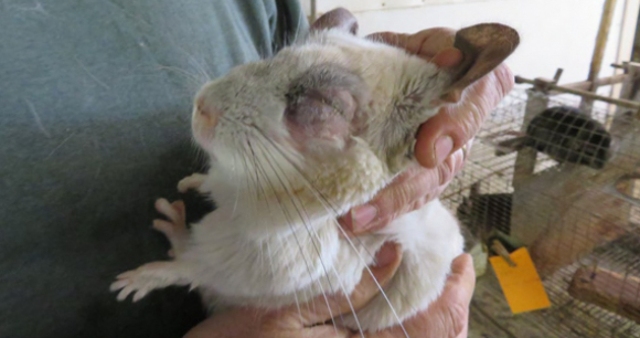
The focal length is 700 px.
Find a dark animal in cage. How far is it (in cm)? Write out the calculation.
Location: (565, 137)
Opposite edges: (500, 143), (612, 143)
Span in pixels = 612 - 500 = 112 px
True span: about 17.5 cm
Depth = focal length * true span / span in pixels = 700 * 17.5 / 112 = 109.4 cm
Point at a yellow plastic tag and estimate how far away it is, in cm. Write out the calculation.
Location: (520, 282)
Opposite edges: (500, 256), (535, 309)
Span in pixels = sqrt((535 - 500)^2 + (309 - 256)^2) = 64 px
True span: about 9.4 cm
Depth = focal length * true span / span in pixels = 700 * 9.4 / 64 = 102.8 cm
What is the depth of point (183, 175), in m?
0.624
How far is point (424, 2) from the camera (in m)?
1.303
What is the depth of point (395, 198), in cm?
56.6
